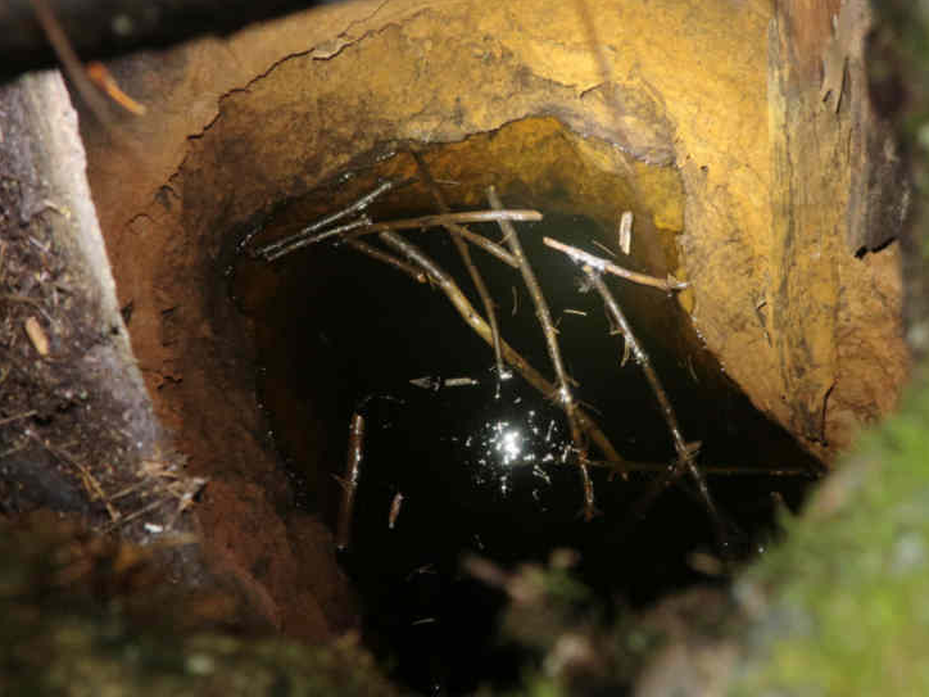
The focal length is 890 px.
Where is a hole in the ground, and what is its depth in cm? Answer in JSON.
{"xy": [503, 431], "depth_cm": 49.1}
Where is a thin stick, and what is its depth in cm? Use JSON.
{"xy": [552, 348], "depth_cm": 46.5}
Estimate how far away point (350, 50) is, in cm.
45.7
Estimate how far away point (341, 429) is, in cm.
49.7
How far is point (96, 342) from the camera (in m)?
0.381
